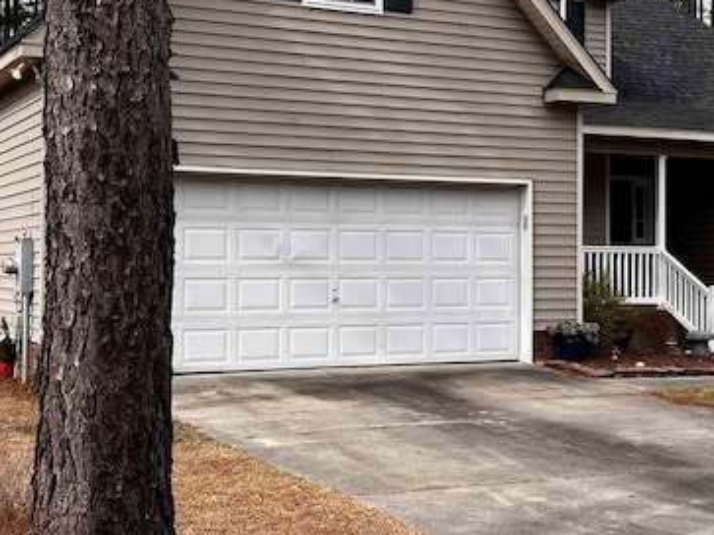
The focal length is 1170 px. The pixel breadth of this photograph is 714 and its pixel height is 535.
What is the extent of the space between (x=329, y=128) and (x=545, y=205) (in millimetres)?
3141

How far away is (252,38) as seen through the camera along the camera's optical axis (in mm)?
13466

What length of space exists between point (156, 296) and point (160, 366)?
0.29 metres

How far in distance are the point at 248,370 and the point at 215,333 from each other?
23.4 inches

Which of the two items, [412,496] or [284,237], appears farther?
[284,237]

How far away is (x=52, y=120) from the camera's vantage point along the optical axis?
4901 millimetres

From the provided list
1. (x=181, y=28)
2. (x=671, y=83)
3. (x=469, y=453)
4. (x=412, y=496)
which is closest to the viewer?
(x=412, y=496)

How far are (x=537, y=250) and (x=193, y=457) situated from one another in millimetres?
7223

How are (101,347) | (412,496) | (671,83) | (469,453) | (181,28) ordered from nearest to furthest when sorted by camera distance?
(101,347), (412,496), (469,453), (181,28), (671,83)

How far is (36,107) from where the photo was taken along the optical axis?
43.6ft

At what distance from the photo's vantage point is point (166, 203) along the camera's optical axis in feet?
16.1

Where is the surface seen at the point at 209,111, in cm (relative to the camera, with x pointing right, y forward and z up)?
(-165, 1323, 176)

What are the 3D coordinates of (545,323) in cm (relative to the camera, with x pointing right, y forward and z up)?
(244, 1503, -72)

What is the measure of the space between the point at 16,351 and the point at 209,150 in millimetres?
3395

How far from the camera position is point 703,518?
22.8 ft

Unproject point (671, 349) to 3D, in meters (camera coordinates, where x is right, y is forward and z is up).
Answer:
(4.56, 16.77, -1.19)

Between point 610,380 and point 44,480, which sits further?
point 610,380

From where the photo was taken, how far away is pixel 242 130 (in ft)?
43.9

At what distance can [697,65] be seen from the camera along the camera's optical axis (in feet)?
68.1

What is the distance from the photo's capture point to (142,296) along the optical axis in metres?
4.79

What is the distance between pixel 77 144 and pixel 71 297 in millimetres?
614

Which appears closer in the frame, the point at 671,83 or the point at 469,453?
the point at 469,453

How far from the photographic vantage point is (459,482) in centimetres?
803
